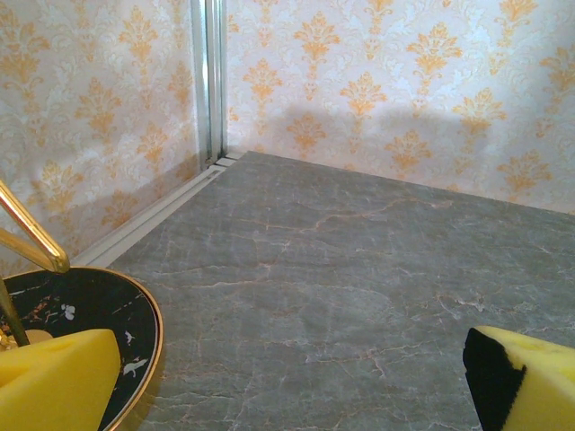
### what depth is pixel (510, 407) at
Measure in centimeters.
approximately 7.6 centimeters

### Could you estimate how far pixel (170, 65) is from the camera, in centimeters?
approximately 44.0 centimeters

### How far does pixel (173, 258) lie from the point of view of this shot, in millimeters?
approximately 308 millimeters

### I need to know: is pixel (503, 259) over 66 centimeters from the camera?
no

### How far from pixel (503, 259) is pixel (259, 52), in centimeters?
approximately 38.8 centimeters

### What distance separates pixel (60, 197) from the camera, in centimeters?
approximately 34.0 centimeters

